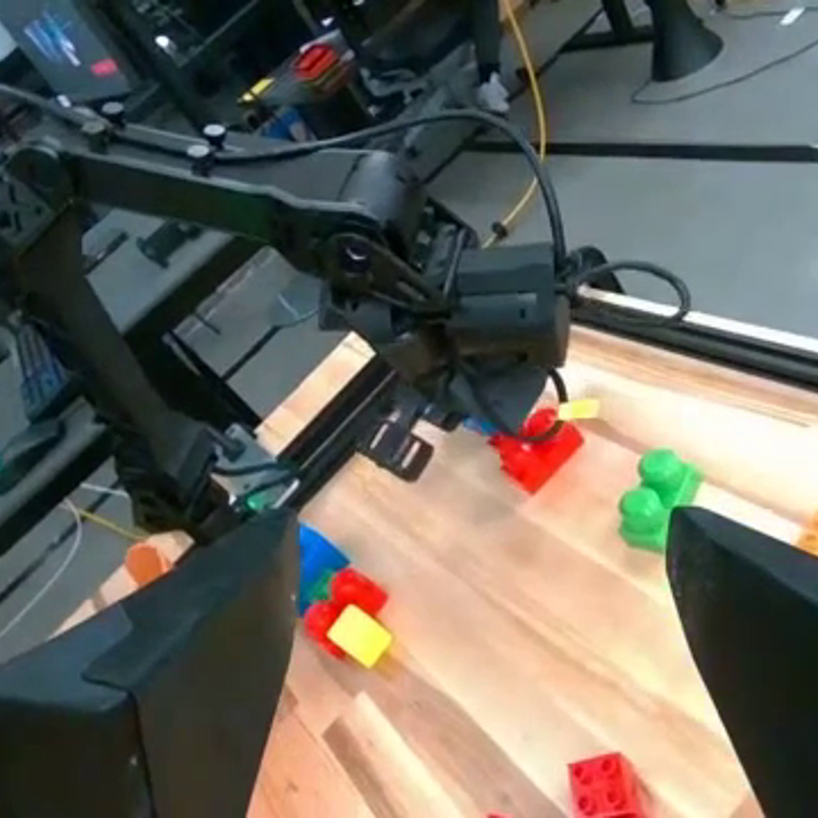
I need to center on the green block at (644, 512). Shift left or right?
Right.

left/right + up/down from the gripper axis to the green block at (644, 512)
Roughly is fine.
Right: 13 centimeters; down: 18 centimeters.

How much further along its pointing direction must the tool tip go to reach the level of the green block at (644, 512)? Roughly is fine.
33 centimeters.

